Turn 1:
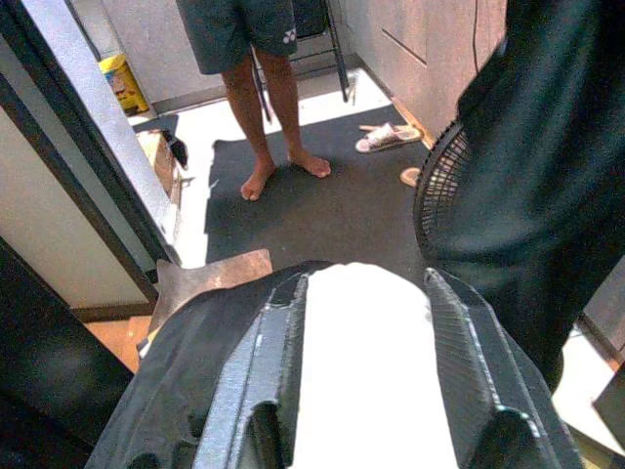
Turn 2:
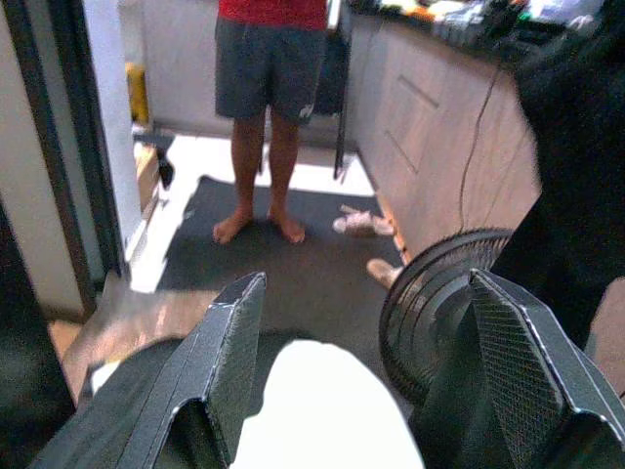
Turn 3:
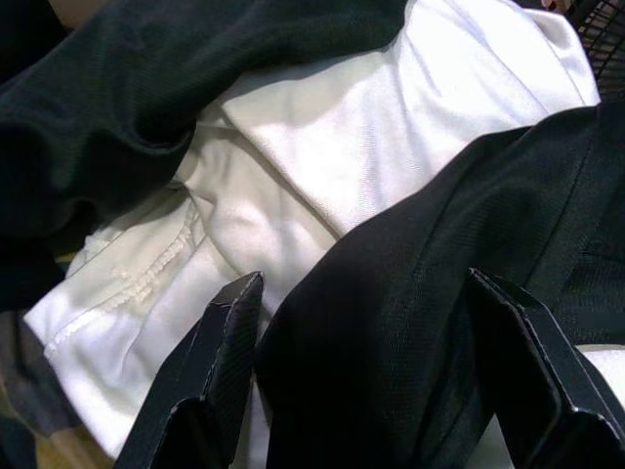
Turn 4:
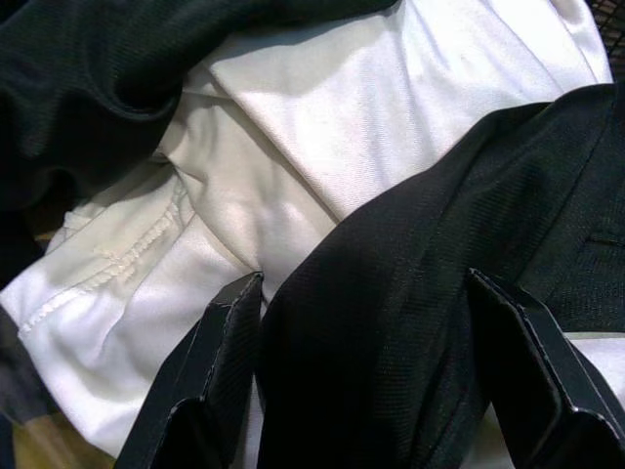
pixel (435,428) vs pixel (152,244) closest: pixel (435,428)
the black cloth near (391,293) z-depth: 0.09 metres
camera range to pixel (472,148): 0.11 metres
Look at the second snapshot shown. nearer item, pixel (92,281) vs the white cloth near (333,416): the white cloth near (333,416)
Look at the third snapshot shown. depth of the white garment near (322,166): 0.12 metres
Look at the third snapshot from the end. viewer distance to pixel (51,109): 0.76 metres
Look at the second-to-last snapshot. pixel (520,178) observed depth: 0.11 metres
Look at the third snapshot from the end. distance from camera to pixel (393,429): 0.34 metres
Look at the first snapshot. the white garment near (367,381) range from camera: 0.27 metres
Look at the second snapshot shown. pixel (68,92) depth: 0.84 metres
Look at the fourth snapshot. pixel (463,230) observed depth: 0.10 metres
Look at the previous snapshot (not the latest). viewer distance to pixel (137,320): 0.14 metres
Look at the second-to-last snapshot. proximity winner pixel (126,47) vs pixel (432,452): pixel (432,452)
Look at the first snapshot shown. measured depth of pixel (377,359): 0.28 metres
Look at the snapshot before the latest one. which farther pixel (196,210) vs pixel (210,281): pixel (196,210)
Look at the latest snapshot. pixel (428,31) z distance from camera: 0.13 metres
